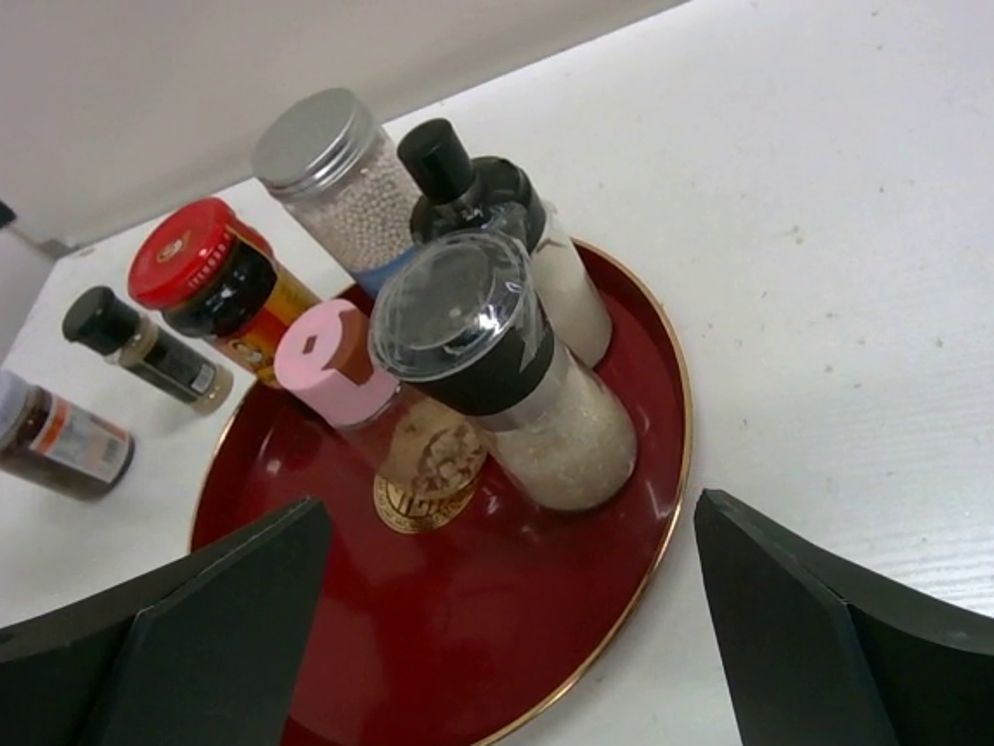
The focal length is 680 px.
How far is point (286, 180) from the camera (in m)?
0.29
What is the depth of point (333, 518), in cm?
38.8
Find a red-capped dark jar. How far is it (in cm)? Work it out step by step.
Position in the image: (205, 269)
Edges: (196, 337), (262, 237)
Apparent size = sqrt((262 - 196)**2 + (337 - 237)**2) = 120 px
Actual size ~ 6.0 cm
Depth = focal length * actual size / apparent size = 680 * 6.0 / 120 = 34.0 cm
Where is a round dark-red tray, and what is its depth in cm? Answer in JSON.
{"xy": [454, 630], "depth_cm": 32.0}
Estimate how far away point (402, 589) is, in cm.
34.5
